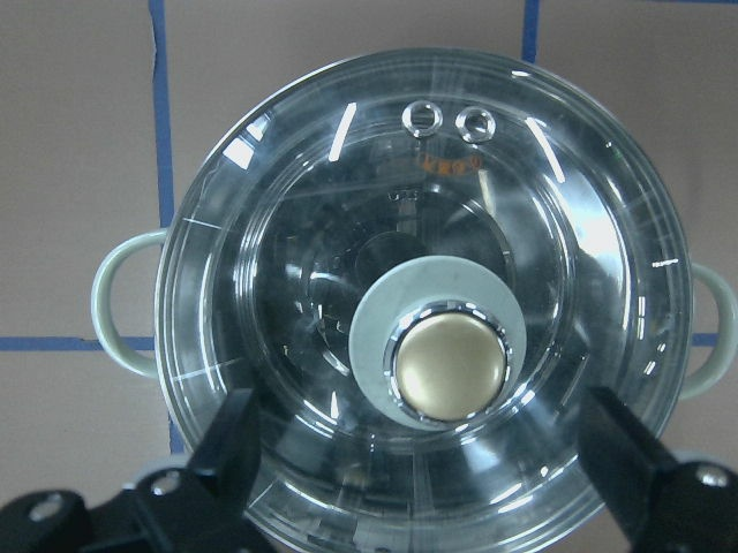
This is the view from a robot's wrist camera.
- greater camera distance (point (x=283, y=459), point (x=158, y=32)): point (x=158, y=32)
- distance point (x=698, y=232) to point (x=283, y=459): 31.9 cm
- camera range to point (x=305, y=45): 34.9 cm
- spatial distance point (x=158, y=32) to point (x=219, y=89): 5.1 cm
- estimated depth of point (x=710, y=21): 35.5 cm
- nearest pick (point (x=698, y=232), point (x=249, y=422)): point (x=249, y=422)
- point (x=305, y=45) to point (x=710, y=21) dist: 26.9 cm
